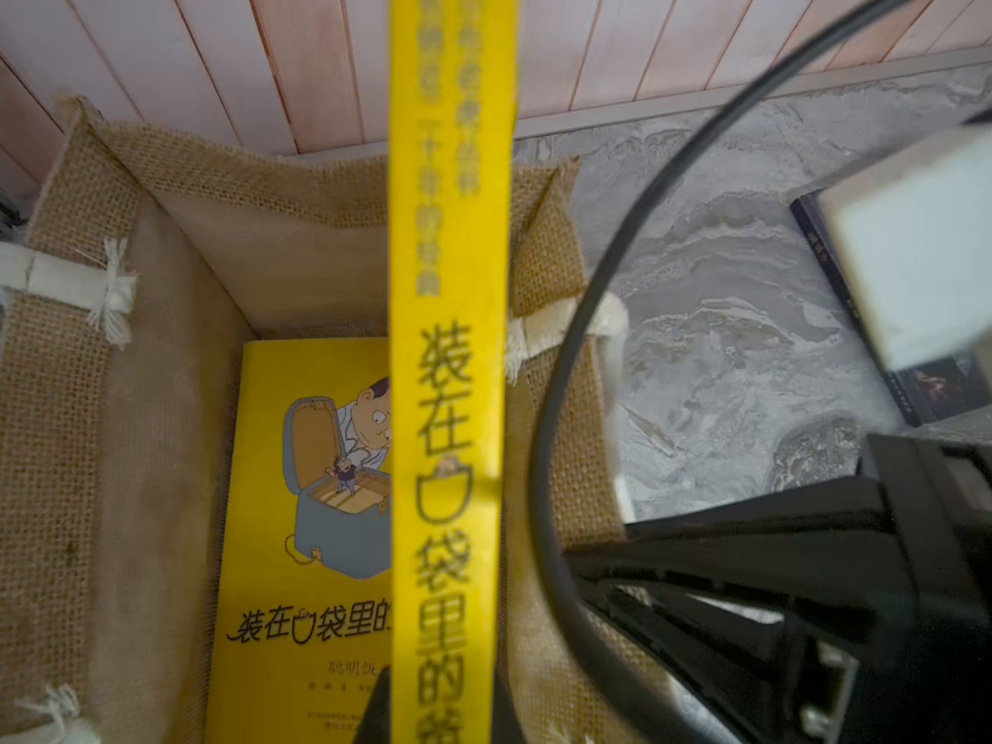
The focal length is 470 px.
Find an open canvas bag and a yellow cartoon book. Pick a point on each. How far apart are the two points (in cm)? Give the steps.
Open canvas bag: pixel (45, 457), depth ~ 15.8 cm
Yellow cartoon book: pixel (448, 392), depth ~ 5.1 cm
Gap across the image ~ 13.3 cm
Depth gap = 15.8 - 5.1 = 10.7 cm
Total distance = sqrt(gap across the image**2 + depth gap**2) = sqrt(13.3**2 + 10.7**2) = 17.1 cm
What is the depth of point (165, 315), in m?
0.207
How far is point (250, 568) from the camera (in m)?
0.250
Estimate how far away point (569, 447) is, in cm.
15.0
